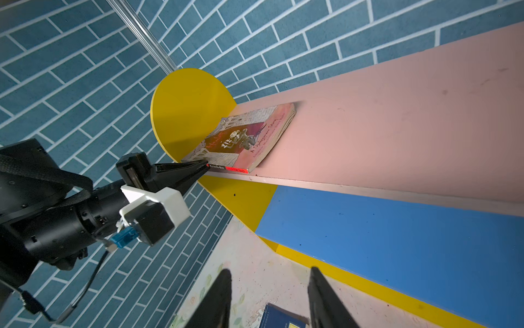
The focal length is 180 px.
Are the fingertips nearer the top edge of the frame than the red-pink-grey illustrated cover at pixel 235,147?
no
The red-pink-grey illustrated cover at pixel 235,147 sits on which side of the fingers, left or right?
left
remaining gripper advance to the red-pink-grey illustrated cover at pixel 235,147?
21.8 centimeters
